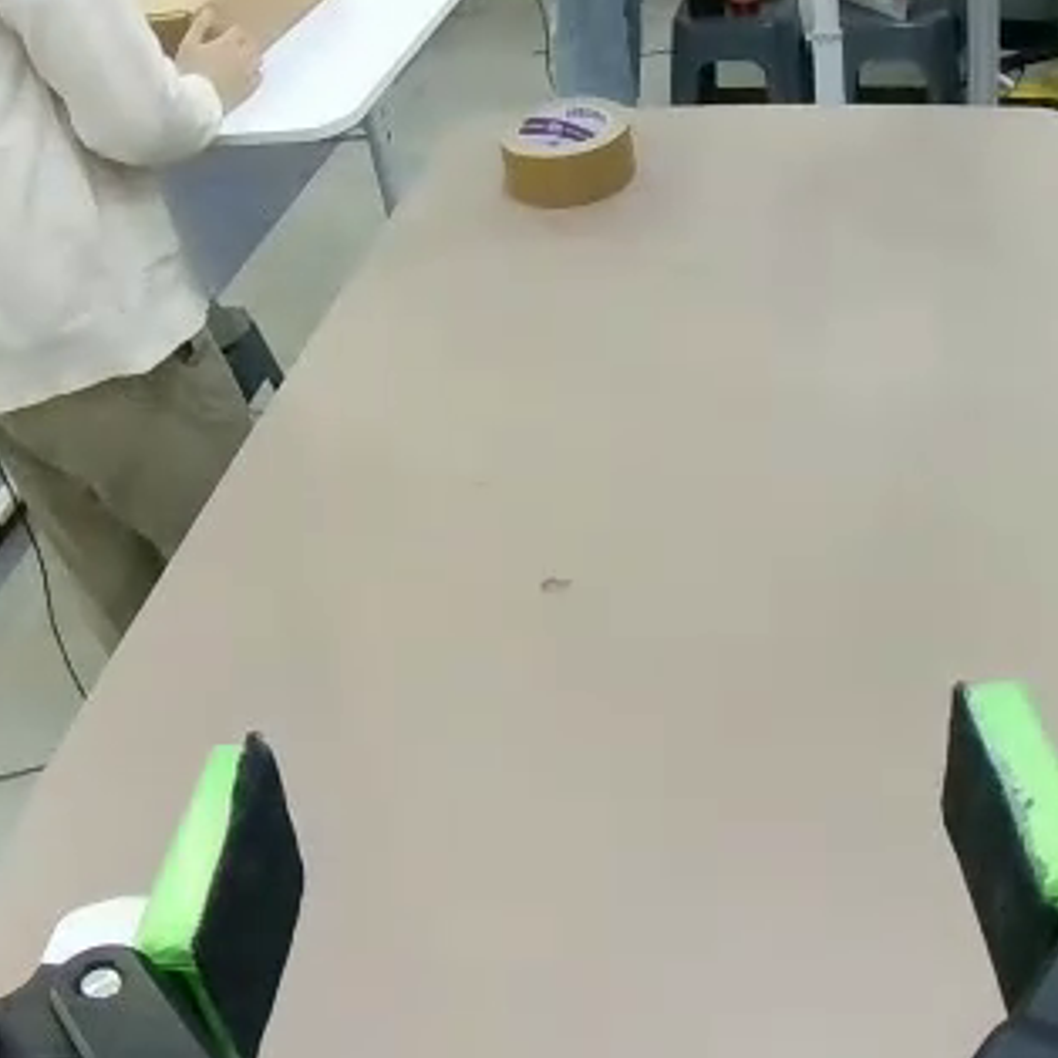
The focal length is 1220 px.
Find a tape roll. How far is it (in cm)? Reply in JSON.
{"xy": [574, 149], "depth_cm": 95.2}
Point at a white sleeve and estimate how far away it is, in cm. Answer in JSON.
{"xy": [139, 112], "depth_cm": 99.2}
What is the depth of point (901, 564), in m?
0.629
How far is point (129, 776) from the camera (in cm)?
60.5
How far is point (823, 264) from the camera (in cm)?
86.1
